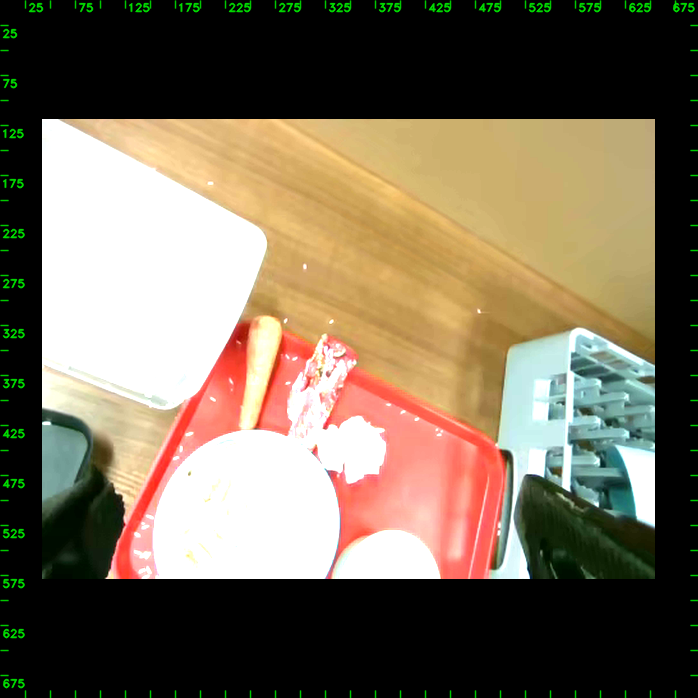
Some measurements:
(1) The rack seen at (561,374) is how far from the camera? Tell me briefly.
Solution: Around 541 millimeters.
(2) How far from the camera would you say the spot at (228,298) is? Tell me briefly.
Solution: 468 millimeters or so.
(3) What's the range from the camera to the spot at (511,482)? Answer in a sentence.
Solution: The spot at (511,482) sits about 545 millimeters away.
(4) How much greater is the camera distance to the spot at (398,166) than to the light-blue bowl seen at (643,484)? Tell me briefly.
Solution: by 88 millimeters
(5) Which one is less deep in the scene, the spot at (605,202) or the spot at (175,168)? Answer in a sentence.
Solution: It's the spot at (175,168).
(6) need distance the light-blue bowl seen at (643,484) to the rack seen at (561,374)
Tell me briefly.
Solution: Roughly 153 millimeters.
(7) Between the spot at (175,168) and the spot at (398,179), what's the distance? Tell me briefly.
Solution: Around 316 millimeters.
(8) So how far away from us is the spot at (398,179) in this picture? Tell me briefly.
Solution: Somewhere near 623 millimeters.
